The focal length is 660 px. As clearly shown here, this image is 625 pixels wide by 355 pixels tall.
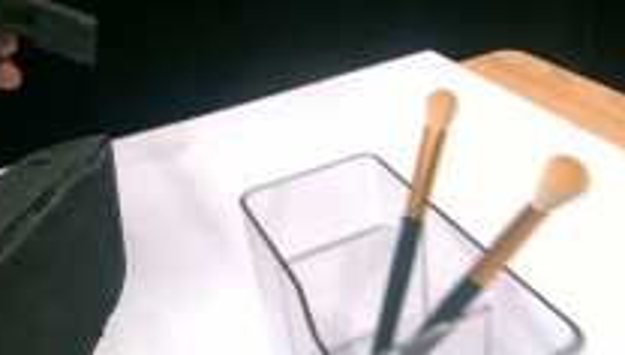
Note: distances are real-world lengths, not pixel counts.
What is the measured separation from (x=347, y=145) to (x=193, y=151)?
117mm

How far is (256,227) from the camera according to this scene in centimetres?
24.3

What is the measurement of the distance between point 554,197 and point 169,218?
299mm

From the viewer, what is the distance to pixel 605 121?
0.51 meters

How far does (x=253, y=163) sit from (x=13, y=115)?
27.30 inches

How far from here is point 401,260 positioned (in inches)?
9.58

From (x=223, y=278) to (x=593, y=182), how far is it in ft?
0.79

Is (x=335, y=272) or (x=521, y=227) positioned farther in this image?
(x=335, y=272)

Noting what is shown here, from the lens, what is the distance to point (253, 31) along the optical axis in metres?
1.14

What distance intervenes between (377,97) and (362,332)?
0.32 metres

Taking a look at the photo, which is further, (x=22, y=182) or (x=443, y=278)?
(x=443, y=278)

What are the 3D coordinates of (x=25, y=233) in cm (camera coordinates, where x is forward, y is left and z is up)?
(7.2, 3.1, -0.6)

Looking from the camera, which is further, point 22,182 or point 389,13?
point 389,13

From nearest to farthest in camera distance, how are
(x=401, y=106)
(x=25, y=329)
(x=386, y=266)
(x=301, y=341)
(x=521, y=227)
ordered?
1. (x=25, y=329)
2. (x=521, y=227)
3. (x=301, y=341)
4. (x=386, y=266)
5. (x=401, y=106)

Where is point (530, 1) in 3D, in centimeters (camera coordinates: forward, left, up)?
(141.6, -49.1, 39.5)

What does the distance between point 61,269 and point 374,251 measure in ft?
0.58

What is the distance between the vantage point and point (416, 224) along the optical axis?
0.24m

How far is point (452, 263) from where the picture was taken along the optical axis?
23.7 centimetres

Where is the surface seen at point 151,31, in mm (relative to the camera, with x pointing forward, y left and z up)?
(1066, 261, 239)

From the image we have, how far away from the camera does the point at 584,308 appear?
12.91 inches

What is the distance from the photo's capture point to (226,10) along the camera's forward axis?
1105 mm

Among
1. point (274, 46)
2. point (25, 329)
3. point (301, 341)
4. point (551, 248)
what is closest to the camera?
point (25, 329)

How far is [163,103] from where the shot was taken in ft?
3.72
